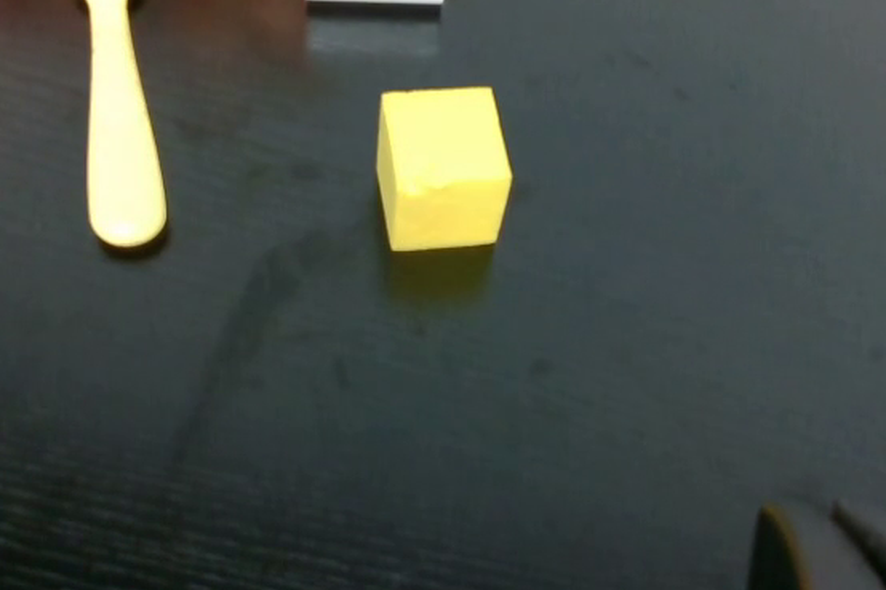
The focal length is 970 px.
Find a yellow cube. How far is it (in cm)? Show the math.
Location: (442, 165)
Opposite edges: (439, 90), (449, 248)
Size in pixels = sqrt((449 - 439)^2 + (248 - 90)^2) = 158 px
Actual size: about 5.0 cm
Depth = focal length * actual size / size in pixels = 970 * 5.0 / 158 = 30.7 cm
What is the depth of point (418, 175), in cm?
28.9
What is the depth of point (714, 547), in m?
0.281
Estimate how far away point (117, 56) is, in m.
0.333
